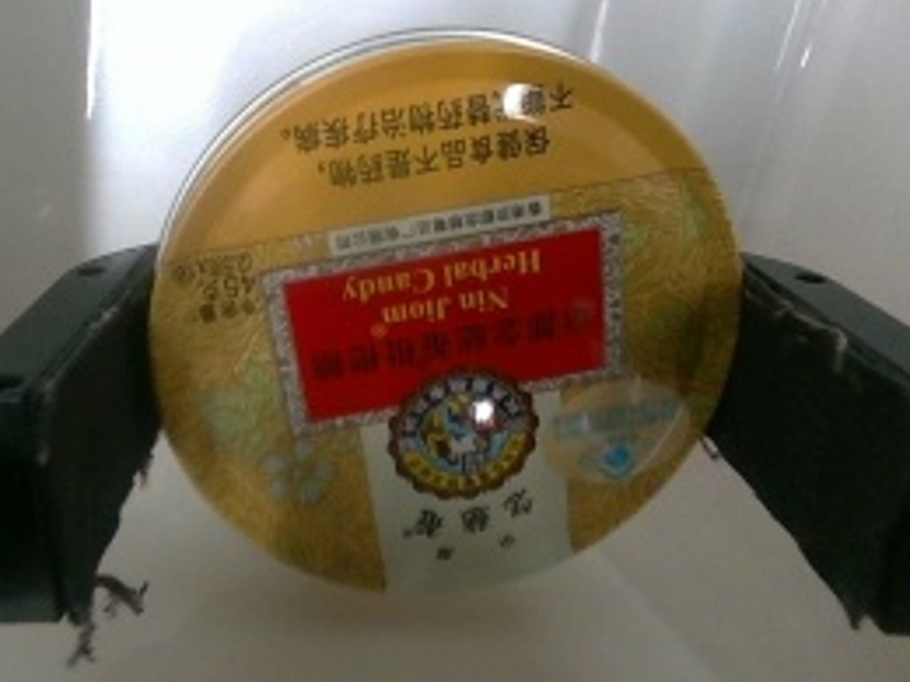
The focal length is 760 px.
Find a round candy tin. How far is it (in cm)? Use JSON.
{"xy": [449, 281], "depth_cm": 8.1}
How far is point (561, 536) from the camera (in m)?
0.09
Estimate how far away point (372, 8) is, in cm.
12.6
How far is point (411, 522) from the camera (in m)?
0.09
